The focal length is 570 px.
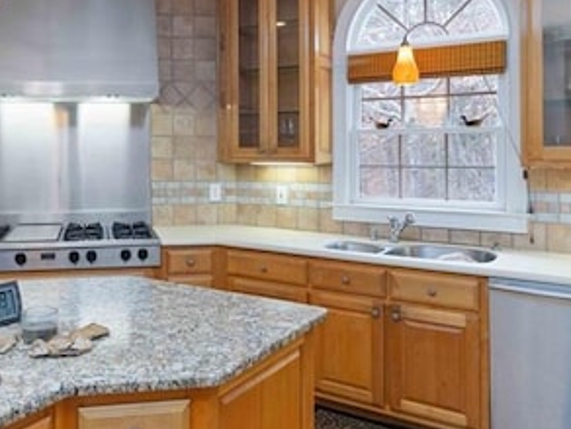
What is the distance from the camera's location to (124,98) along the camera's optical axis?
338cm

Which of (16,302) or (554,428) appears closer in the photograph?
(16,302)

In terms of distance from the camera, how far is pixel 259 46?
359 cm

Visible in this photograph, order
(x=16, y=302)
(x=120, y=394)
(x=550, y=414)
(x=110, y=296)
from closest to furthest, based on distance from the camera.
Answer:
(x=120, y=394), (x=16, y=302), (x=110, y=296), (x=550, y=414)

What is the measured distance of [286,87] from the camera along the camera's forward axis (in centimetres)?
359

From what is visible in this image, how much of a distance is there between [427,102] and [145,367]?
104 inches

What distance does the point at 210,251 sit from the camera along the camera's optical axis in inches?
135

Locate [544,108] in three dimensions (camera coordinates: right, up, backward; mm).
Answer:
(1192, 514, -2928)

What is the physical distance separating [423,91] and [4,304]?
8.85 feet

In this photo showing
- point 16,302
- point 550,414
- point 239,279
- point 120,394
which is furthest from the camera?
point 239,279

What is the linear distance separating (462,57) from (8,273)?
279 centimetres

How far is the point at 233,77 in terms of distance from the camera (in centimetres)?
370

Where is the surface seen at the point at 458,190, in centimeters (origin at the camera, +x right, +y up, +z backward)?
(96, 15, -350)

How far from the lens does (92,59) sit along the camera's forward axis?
3253mm

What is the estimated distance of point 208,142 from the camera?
3965 mm

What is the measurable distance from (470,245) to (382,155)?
2.36ft

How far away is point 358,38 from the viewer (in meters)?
3.61

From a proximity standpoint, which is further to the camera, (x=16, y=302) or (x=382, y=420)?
(x=382, y=420)

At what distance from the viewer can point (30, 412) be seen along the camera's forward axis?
3.86 ft

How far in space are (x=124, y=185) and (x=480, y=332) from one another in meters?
2.29

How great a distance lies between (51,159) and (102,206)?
47 cm

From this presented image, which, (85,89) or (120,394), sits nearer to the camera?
(120,394)

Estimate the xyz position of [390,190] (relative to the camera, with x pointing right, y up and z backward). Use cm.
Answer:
(61, 16, -367)
